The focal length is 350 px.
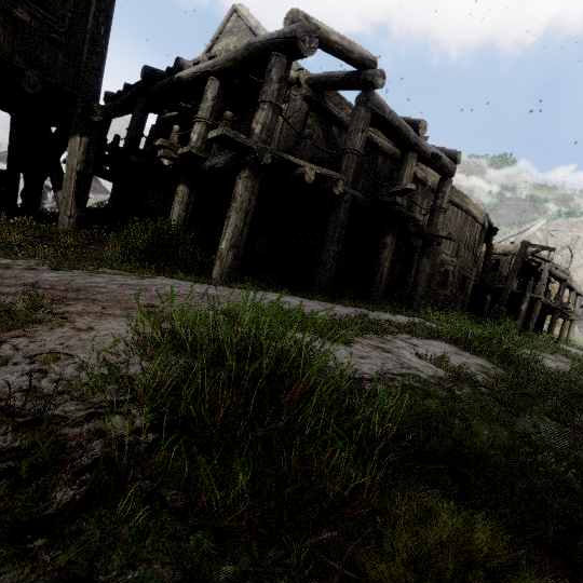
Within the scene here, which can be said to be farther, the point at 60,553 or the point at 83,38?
the point at 83,38

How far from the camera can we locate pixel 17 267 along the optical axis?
3.77m

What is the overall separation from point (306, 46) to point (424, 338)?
18.3 feet

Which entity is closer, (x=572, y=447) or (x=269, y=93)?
(x=572, y=447)

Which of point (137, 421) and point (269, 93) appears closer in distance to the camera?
point (137, 421)

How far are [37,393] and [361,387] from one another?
6.58 ft

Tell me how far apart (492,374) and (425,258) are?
698 centimetres

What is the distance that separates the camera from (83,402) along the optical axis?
173cm

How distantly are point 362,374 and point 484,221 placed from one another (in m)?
18.9

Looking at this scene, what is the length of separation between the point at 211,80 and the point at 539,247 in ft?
55.2

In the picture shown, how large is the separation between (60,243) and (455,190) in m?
15.6

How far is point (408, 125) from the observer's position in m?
8.95

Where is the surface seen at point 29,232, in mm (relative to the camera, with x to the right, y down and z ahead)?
(-4891, -1095, 6810)

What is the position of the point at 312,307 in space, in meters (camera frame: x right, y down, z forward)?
(0.36, 0.26, 5.66)

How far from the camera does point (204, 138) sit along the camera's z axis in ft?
26.6

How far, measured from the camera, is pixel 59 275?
3738mm

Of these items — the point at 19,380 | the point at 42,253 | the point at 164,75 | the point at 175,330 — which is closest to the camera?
the point at 19,380

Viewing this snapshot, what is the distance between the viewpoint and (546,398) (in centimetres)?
408

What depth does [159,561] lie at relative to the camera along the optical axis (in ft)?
3.70

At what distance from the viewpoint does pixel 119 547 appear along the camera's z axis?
1.14 m

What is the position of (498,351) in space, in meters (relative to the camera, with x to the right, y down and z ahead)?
(3.27, 0.95, 5.25)

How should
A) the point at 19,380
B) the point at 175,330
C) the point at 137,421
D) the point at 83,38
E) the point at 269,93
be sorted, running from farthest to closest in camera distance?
the point at 83,38
the point at 269,93
the point at 175,330
the point at 19,380
the point at 137,421

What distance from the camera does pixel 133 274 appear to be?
443 cm
